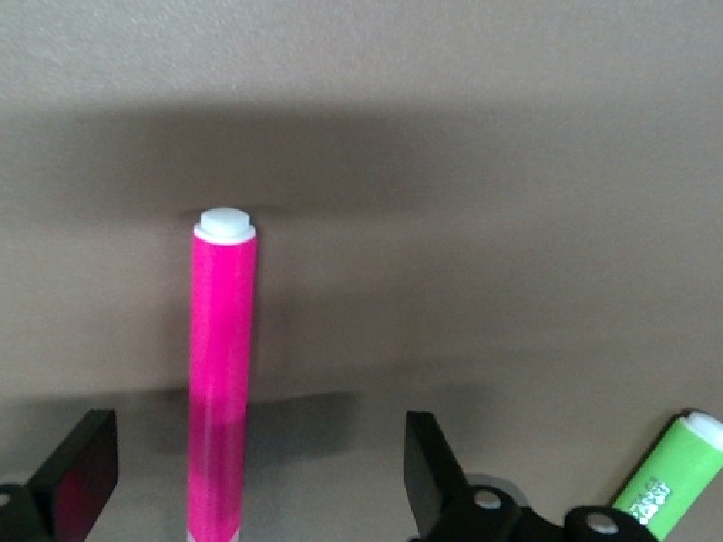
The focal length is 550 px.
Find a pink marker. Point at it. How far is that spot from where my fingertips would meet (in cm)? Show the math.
Where the fingertips would meet: at (261, 429), depth: about 16.4 cm
Pink marker: at (224, 263), depth: about 13.2 cm
Forward = object depth - fingertip depth = 13.2 - 16.4 = -3.2 cm
Right of the fingertips: about -0.7 cm
Down from the fingertips: about -5.2 cm
Straight-line distance = sqrt(forward^2 + right^2 + down^2) = sqrt((-3.2)^2 + (-0.7)^2 + (-5.2)^2) = 6.1 cm
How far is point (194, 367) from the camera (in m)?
0.14
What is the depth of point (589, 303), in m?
0.16
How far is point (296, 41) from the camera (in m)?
0.13
